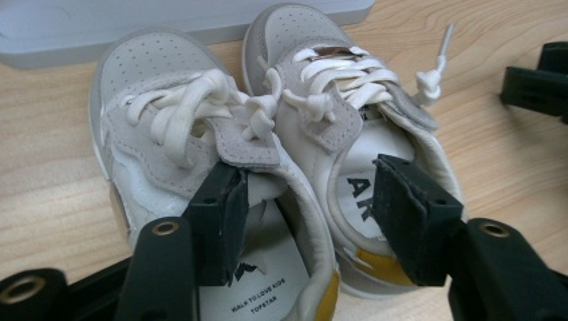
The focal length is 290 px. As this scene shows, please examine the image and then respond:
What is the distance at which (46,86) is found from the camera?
0.15 m

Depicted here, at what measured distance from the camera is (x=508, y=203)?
179 millimetres

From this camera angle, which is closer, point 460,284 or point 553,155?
point 460,284

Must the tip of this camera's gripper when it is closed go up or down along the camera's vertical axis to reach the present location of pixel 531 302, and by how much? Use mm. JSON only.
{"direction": "down", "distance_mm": 16}

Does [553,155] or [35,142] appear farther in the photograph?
[553,155]

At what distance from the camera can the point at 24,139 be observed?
0.14 meters

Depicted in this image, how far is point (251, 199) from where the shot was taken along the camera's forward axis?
0.287 feet

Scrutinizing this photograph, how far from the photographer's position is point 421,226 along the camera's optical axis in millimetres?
71

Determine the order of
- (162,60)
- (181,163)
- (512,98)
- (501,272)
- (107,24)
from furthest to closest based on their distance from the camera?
(512,98), (107,24), (162,60), (181,163), (501,272)

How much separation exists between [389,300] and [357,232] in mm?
77

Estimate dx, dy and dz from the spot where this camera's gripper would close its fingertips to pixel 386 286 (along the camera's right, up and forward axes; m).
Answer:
(0.030, -0.044, 0.002)

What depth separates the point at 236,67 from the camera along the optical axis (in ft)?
0.59

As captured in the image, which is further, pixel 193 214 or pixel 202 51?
pixel 202 51

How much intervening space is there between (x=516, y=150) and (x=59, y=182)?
27.2 cm

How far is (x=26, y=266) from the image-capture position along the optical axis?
126 millimetres

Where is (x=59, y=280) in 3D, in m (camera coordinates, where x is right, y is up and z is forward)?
(-0.042, -0.023, 0.054)

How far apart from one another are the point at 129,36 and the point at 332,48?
0.278 ft

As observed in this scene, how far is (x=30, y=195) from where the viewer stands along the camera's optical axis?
136mm

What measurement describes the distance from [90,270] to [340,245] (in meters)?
0.11

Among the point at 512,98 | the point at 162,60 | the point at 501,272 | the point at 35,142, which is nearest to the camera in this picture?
the point at 501,272

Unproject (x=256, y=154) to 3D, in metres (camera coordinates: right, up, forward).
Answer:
(-0.008, 0.002, 0.083)

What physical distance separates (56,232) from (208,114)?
0.10 meters

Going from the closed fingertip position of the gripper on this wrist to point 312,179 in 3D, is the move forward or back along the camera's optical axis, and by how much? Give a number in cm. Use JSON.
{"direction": "back", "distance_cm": 1.7}

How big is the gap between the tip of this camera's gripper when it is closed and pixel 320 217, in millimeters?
27

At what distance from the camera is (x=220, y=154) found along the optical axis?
8.2 centimetres

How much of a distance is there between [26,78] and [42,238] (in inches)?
3.49

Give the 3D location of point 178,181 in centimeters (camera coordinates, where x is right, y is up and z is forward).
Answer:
(-2.9, -0.6, 8.0)
